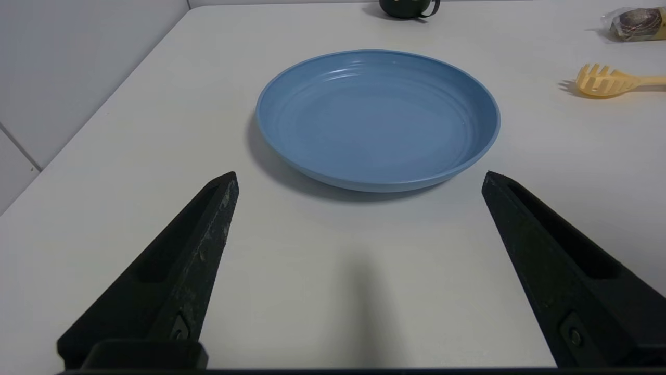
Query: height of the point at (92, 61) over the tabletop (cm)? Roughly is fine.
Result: 4 centimeters.
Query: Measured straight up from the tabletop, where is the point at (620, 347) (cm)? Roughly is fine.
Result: 11 centimeters.
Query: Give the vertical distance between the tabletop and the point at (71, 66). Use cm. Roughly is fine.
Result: 4 centimeters.
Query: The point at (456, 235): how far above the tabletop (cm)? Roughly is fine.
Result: 0 centimeters.
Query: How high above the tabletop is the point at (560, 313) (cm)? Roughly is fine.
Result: 9 centimeters.
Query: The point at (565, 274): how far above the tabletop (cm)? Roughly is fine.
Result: 10 centimeters.
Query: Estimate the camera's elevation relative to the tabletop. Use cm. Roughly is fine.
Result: 17 centimeters.
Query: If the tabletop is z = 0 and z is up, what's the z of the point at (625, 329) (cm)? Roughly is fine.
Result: 11 centimeters.
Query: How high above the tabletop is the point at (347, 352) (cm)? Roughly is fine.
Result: 0 centimeters.
